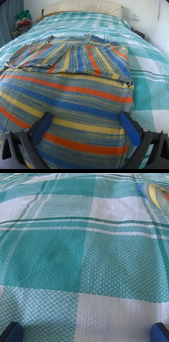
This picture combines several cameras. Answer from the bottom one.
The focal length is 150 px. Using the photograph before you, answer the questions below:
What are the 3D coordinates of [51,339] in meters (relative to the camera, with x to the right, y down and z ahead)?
(-0.020, 0.048, 0.079)

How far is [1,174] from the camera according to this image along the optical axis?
553 millimetres

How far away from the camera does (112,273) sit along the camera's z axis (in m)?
0.115

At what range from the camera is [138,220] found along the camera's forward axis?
0.169 metres

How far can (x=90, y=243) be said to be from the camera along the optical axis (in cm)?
14.0

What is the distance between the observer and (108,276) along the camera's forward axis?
0.369ft

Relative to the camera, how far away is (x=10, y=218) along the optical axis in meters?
0.188

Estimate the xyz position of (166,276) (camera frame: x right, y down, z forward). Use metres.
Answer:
(0.067, 0.014, 0.110)

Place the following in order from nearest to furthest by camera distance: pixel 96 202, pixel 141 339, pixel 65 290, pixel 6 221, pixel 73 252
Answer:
1. pixel 141 339
2. pixel 65 290
3. pixel 73 252
4. pixel 6 221
5. pixel 96 202

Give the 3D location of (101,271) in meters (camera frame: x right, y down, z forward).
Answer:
(0.013, 0.011, 0.116)

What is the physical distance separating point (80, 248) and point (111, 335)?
79 mm

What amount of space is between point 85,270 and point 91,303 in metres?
0.029

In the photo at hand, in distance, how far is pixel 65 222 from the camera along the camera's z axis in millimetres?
167

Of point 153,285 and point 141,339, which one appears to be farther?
point 153,285

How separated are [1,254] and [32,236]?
0.037 m

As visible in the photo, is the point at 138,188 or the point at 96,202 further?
the point at 138,188

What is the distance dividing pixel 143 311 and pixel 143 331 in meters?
0.015

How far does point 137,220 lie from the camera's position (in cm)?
16.9

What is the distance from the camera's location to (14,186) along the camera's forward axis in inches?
11.27

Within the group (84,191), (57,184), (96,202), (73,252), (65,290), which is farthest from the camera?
(57,184)

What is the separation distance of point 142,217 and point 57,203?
4.64 inches

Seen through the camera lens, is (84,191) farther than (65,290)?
Yes

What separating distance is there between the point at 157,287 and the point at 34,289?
93 mm
